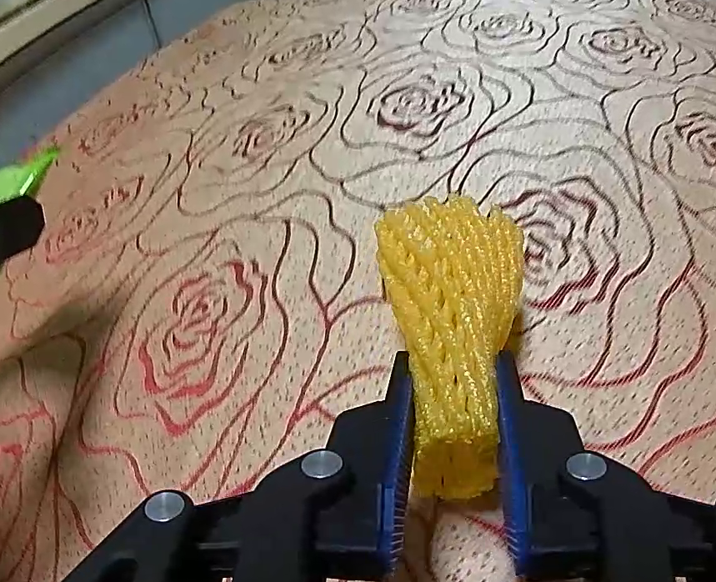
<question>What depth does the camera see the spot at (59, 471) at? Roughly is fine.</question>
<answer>16 centimetres</answer>
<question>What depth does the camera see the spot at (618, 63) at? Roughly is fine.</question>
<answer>28 centimetres</answer>
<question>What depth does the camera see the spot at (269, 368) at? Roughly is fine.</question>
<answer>18 centimetres</answer>
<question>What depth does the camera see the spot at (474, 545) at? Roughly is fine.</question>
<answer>12 centimetres</answer>
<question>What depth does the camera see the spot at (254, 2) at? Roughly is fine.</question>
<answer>58 centimetres</answer>
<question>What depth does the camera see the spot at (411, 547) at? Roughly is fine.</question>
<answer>13 centimetres</answer>
